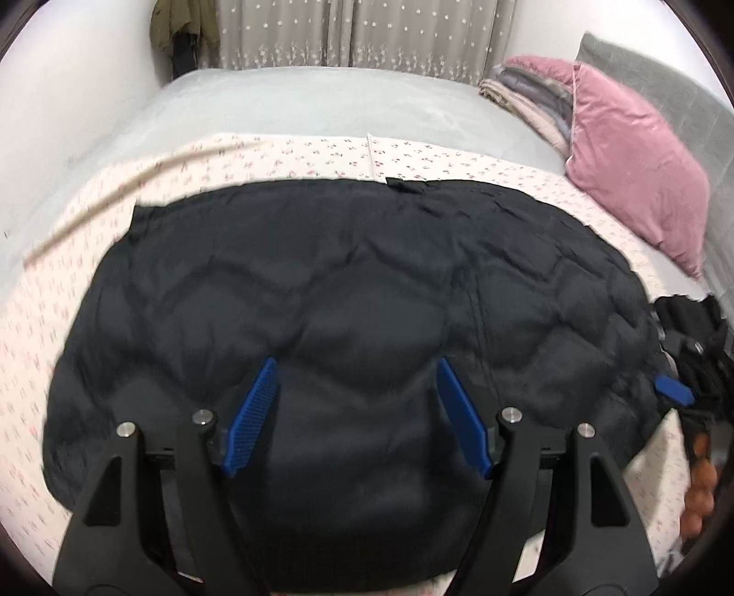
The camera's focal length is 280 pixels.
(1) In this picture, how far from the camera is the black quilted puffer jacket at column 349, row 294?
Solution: 0.154 m
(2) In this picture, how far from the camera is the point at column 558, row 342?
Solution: 0.156 m
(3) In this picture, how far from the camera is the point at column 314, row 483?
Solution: 0.105 m
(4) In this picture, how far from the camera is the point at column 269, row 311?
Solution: 0.145 m
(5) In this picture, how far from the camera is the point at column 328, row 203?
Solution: 0.209 m
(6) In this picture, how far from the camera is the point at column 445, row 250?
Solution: 0.179 m
